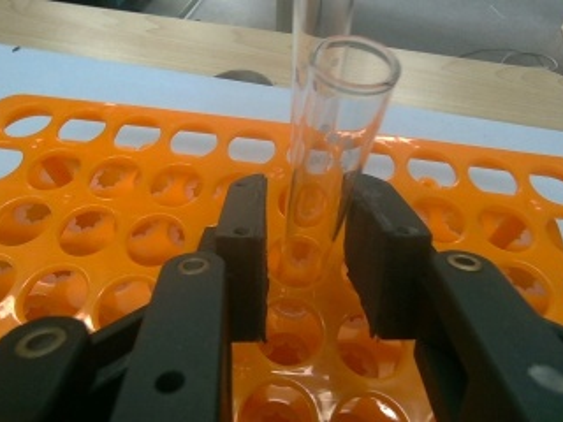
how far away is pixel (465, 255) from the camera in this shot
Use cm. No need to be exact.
7 cm
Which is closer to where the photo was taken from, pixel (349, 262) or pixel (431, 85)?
Pixel (349, 262)
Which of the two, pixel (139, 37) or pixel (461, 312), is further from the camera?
Pixel (139, 37)
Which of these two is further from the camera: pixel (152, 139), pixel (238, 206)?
Pixel (152, 139)
